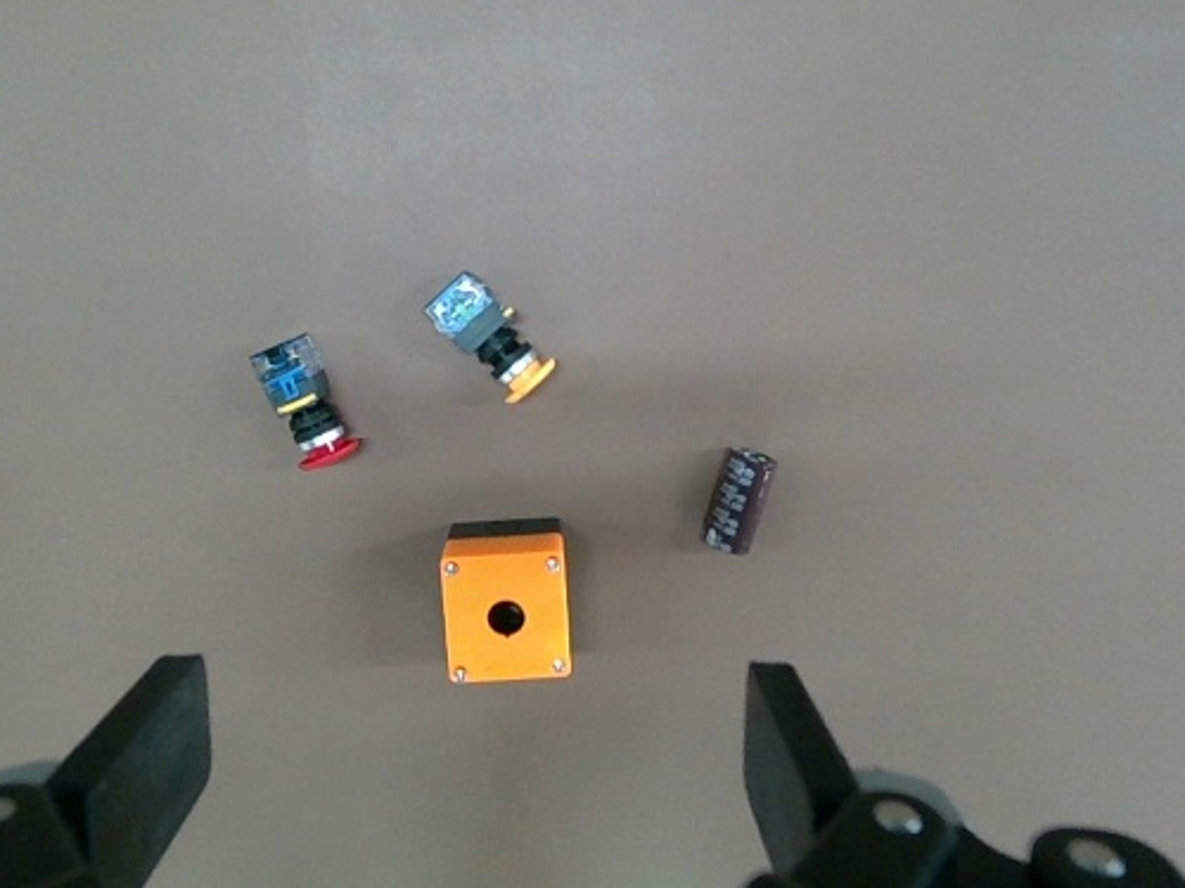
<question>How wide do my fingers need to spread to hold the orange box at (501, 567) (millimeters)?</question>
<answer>Approximately 70 millimeters.</answer>
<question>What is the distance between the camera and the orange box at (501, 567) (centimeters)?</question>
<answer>Approximately 53.0 centimeters.</answer>
